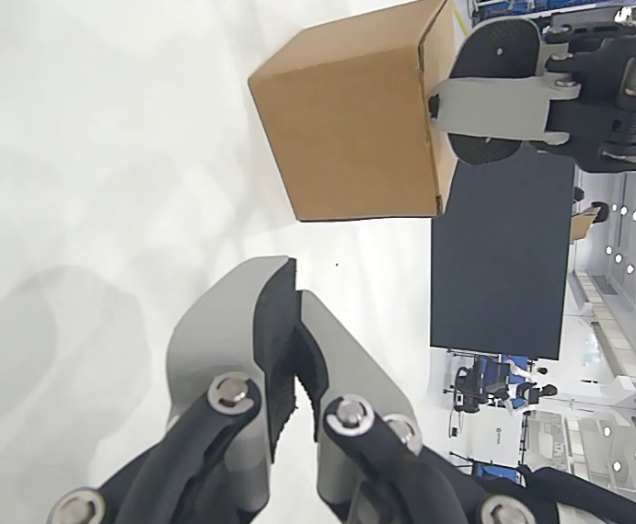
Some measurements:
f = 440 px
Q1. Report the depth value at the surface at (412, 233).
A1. approximately 21.3 in

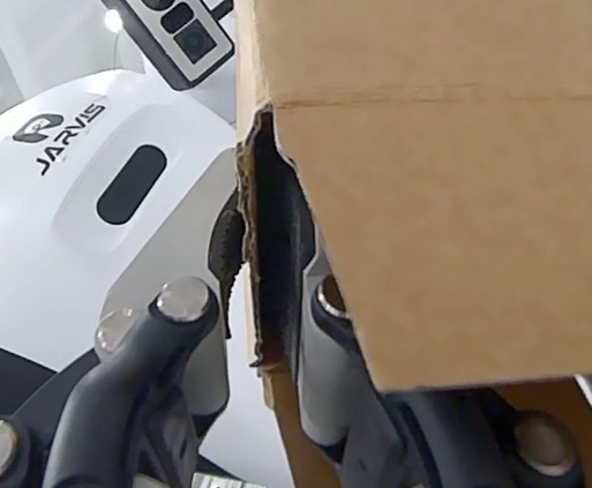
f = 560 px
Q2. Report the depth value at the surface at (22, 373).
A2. approximately 12.9 in

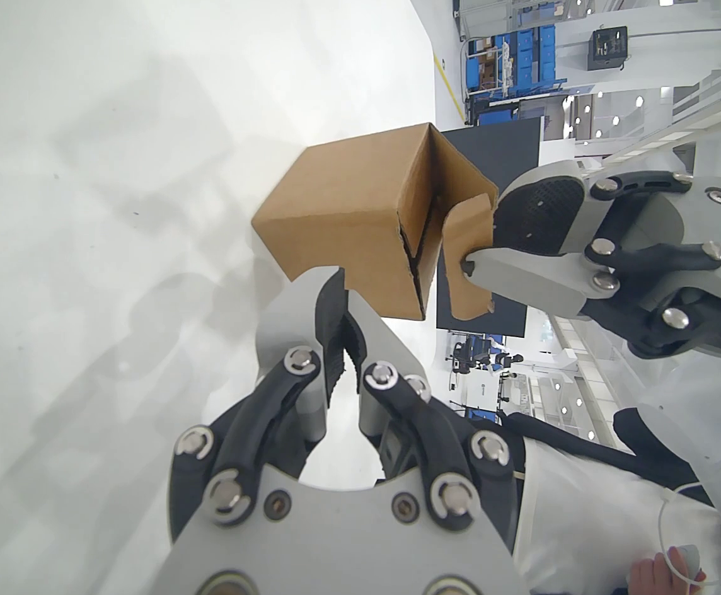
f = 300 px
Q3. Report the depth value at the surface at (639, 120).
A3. approximately 203.7 in

